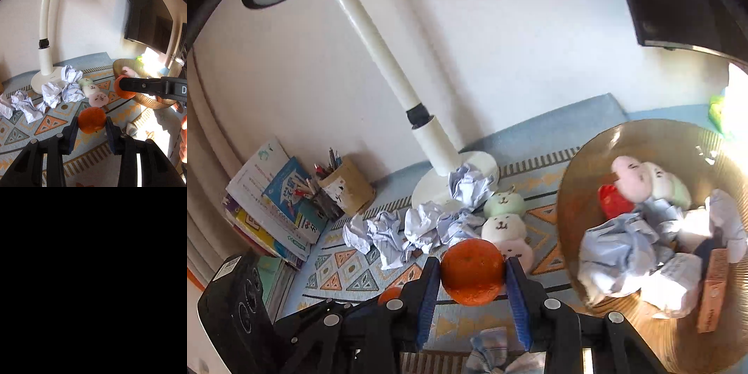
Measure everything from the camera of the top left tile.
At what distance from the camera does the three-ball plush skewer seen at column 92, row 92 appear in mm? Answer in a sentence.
From the lens, the three-ball plush skewer seen at column 92, row 92 is about 227 mm away.
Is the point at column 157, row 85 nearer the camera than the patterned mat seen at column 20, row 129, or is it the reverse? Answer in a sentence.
Between the point at column 157, row 85 and the patterned mat seen at column 20, row 129, the one more in the foreground is the point at column 157, row 85.
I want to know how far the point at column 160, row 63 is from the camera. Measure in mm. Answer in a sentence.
Along the camera's viewing axis, the point at column 160, row 63 is 482 mm out.
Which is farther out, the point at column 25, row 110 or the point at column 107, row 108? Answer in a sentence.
Given the point at column 25, row 110 and the point at column 107, row 108, the farther one from the lens is the point at column 107, row 108.
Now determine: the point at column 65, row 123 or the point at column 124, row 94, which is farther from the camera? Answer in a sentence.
Between the point at column 65, row 123 and the point at column 124, row 94, the more distant from the lens is the point at column 65, row 123.
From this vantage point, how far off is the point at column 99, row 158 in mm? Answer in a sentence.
The picture puts the point at column 99, row 158 at a depth of 135 mm.
